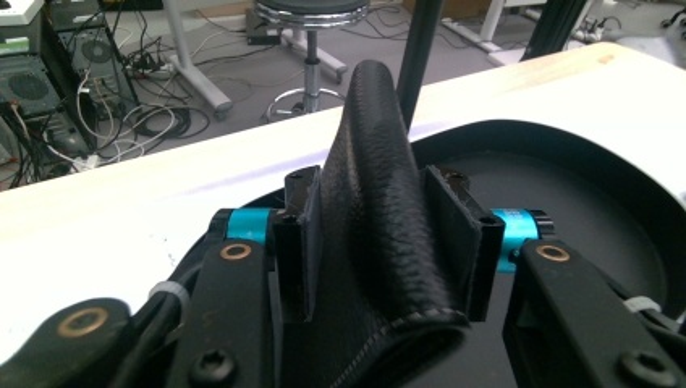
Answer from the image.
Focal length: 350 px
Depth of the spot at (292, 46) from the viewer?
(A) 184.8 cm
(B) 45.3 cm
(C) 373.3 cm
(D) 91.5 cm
A

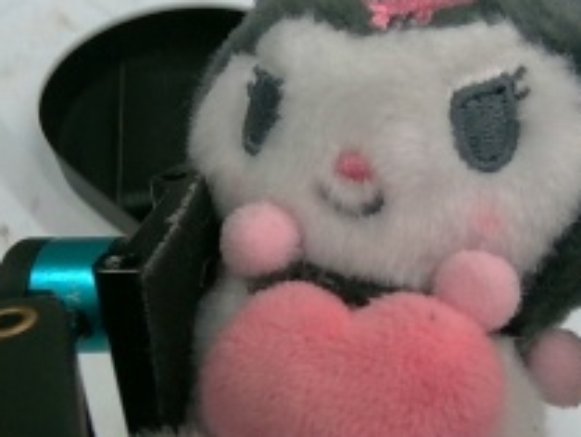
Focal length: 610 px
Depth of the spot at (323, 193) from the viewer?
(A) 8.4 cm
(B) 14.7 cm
A

